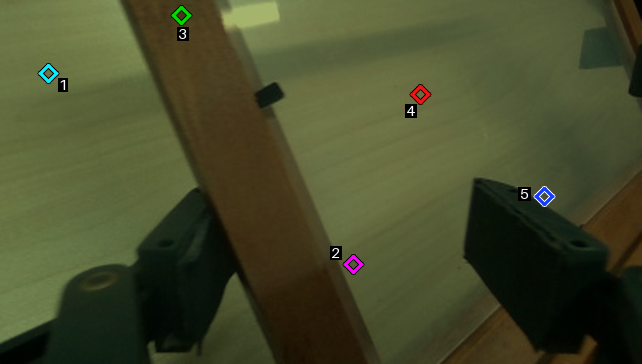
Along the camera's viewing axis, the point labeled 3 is 7.3 cm out.
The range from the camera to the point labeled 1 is 14.5 cm.
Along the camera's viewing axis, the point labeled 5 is 22.4 cm out.
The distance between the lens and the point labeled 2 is 15.6 cm.
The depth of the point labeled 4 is 22.6 cm.
